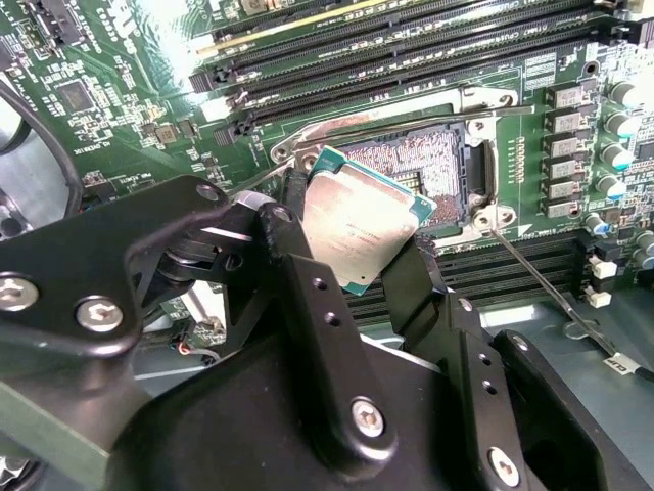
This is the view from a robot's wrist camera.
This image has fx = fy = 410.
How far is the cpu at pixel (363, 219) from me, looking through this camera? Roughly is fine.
The cpu at pixel (363, 219) sits about 6in away.
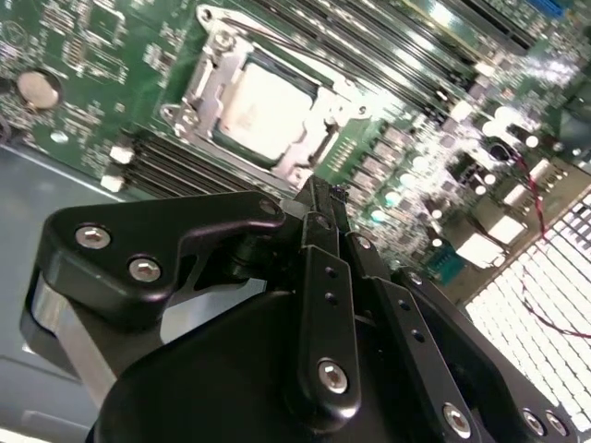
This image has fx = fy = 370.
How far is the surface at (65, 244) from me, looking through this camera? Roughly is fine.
The surface at (65, 244) sits about 3in away.
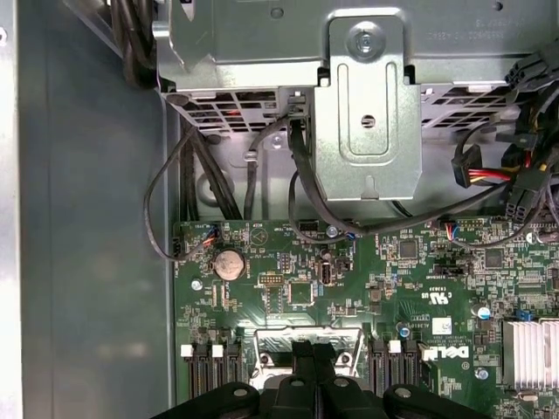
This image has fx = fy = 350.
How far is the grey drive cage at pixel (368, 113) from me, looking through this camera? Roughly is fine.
The grey drive cage at pixel (368, 113) sits about 6in away.
